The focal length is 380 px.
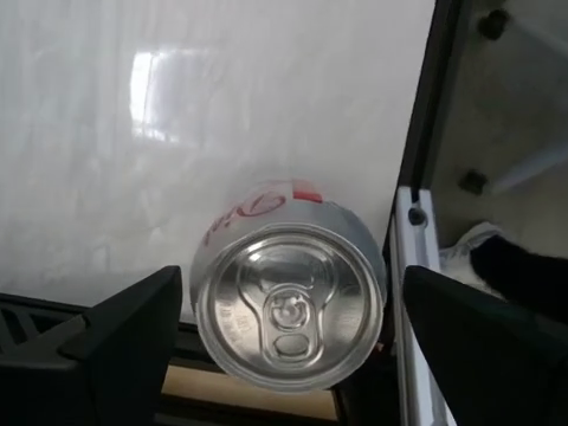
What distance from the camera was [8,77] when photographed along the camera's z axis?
0.202 meters

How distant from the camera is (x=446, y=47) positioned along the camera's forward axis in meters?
0.215

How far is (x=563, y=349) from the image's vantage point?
6.4cm

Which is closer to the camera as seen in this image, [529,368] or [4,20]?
[529,368]

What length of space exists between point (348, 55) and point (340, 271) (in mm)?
149

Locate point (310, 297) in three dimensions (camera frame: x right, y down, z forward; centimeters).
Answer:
(0.7, 2.5, 11.2)

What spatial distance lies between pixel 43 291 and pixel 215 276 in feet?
0.582

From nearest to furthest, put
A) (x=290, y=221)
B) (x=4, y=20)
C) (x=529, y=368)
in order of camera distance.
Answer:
(x=529, y=368), (x=290, y=221), (x=4, y=20)

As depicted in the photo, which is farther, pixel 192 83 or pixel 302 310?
pixel 192 83

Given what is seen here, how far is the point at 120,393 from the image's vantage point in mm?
68

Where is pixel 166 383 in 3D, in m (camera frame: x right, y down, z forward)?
(-0.075, 0.109, 0.237)

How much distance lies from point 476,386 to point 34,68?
0.245 meters

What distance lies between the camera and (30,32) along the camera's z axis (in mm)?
199

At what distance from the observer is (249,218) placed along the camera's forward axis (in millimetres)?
115

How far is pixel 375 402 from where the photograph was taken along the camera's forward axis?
0.681 ft

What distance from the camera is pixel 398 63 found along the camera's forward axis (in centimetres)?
21.8

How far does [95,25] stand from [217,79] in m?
0.072

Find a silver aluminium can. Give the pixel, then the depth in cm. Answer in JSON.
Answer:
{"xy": [288, 301], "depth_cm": 11.2}
